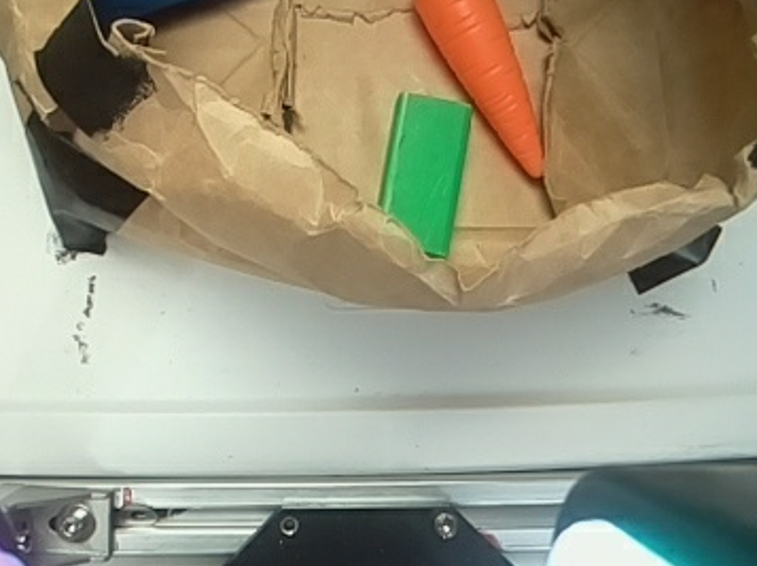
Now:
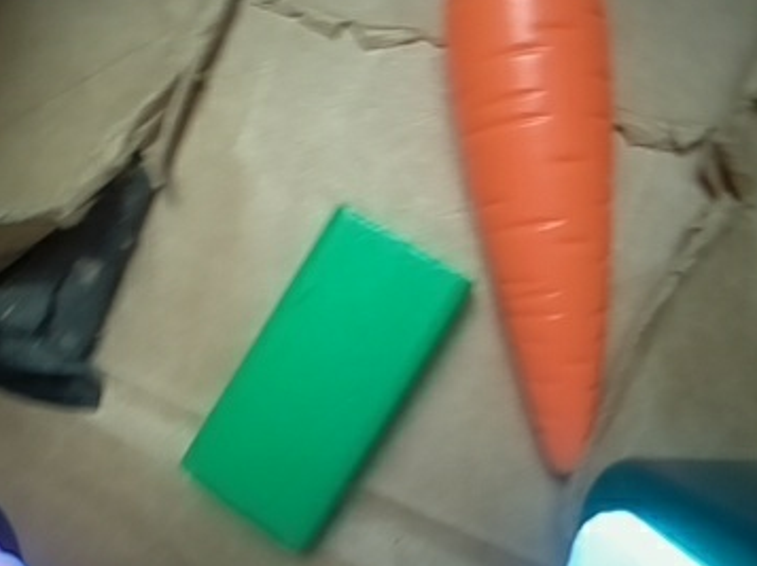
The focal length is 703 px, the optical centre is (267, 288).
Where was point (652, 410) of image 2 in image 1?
[561, 138]
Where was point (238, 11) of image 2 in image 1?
[296, 22]
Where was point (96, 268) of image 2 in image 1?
hidden
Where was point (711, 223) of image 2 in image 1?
[554, 51]
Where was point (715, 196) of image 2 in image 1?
[550, 40]
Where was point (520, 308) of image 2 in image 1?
[496, 110]
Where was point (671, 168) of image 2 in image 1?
[526, 35]
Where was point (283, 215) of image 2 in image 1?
[361, 115]
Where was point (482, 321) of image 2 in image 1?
[476, 127]
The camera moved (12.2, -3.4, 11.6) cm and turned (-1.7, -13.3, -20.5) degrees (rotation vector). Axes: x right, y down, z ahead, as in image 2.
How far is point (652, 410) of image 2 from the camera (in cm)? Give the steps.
In image 1: (561, 138)
Lens distortion: too large to triangulate
Estimated depth ≈ 12.4 cm
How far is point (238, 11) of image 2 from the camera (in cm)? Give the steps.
In image 1: (296, 22)
Lens distortion: small
With the camera's turn undone = (296, 22) rotated by (1.7, 13.3, 20.5) degrees = (565, 42)
Shift in x = 565 − 238 = 327 px
Pixels from centre = 565 − 267 = 298 px
Depth = (focal length × move right − pixels from centre × move ahead) ÷ shift = (703 × 12.2 − 298 × 11.6) ÷ 327 = (8576.6 − 3456.8) ÷ 327 = 5119.8 ÷ 327 = 15.7 cm
